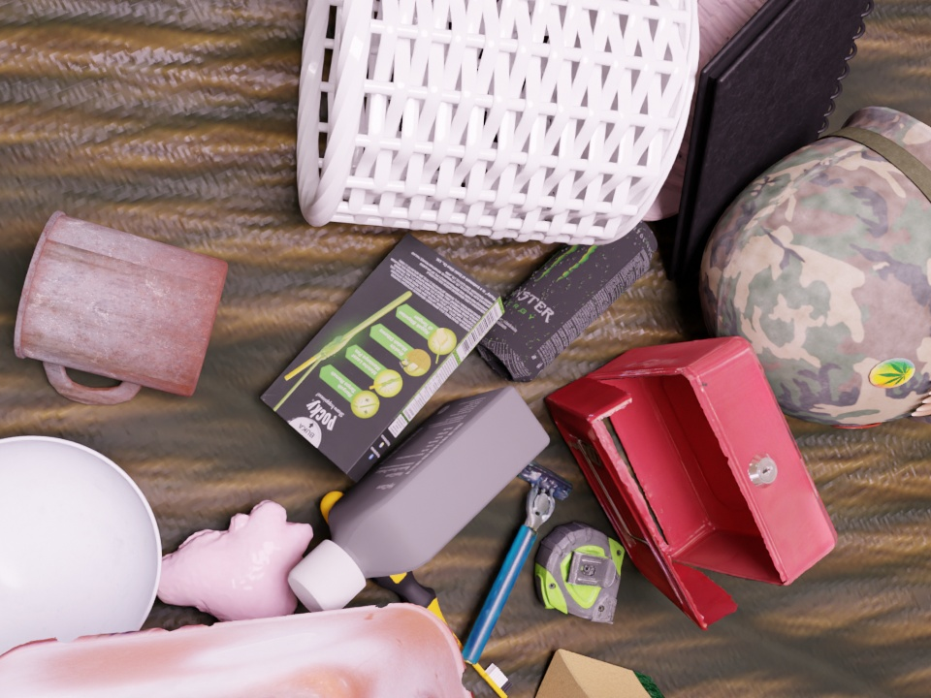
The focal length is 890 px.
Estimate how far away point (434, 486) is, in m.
0.527
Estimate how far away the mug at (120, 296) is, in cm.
54.4
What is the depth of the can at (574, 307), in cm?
61.0
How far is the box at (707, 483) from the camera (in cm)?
58.9
